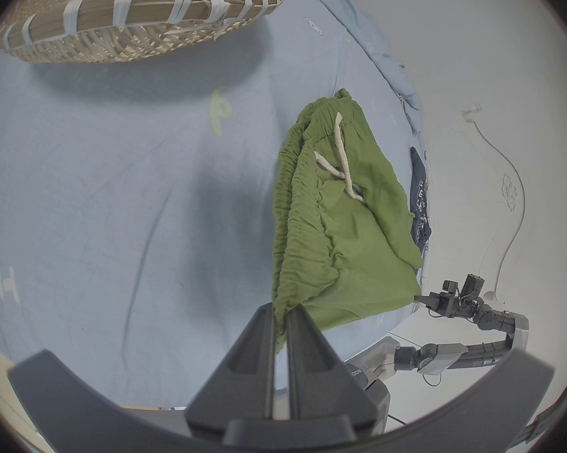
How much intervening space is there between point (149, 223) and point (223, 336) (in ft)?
0.364

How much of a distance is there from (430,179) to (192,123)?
1.310 m

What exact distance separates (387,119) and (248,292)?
586 millimetres

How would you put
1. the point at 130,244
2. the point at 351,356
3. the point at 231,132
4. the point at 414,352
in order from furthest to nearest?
1. the point at 414,352
2. the point at 351,356
3. the point at 231,132
4. the point at 130,244

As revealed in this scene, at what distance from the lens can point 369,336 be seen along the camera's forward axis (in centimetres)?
33.7

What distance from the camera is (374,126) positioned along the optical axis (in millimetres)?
333

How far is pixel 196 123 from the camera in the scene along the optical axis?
113mm

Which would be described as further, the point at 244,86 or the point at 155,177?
the point at 244,86

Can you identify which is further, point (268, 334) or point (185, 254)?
point (185, 254)

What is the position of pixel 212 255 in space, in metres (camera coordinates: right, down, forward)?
(-0.055, 0.023, 0.125)

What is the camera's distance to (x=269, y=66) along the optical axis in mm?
152

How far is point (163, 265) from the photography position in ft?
0.335

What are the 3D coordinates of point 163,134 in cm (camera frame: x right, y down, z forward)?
(-8.8, -6.7, 9.8)

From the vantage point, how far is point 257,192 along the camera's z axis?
0.151m

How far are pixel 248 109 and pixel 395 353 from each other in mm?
715

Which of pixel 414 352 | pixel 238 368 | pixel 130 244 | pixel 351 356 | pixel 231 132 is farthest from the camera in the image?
pixel 414 352

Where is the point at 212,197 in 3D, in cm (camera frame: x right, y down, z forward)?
(-5.6, -2.3, 12.5)

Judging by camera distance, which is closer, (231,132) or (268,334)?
(268,334)

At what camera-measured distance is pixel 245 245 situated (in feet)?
0.474

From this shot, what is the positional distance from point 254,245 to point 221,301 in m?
0.056

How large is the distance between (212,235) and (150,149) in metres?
0.079

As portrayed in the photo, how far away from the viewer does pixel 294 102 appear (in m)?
0.177

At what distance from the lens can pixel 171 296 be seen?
104 millimetres
